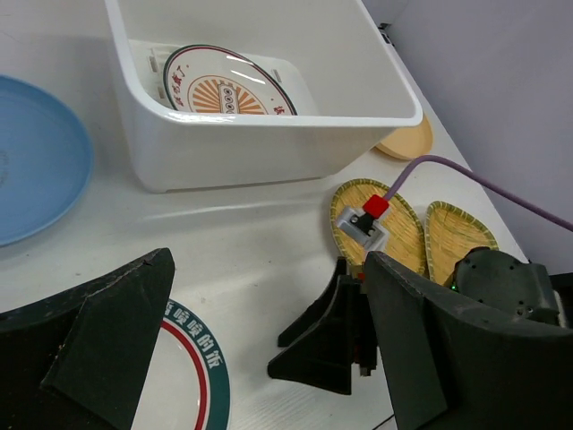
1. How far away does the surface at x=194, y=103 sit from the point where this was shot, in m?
0.440 meters
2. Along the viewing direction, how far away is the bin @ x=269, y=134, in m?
0.322 meters
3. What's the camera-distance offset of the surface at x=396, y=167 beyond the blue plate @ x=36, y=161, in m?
0.271 meters
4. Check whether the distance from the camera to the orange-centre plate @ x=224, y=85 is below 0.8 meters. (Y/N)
Y
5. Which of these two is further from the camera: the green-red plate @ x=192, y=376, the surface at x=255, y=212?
the surface at x=255, y=212
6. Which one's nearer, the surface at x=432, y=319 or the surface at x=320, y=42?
the surface at x=432, y=319
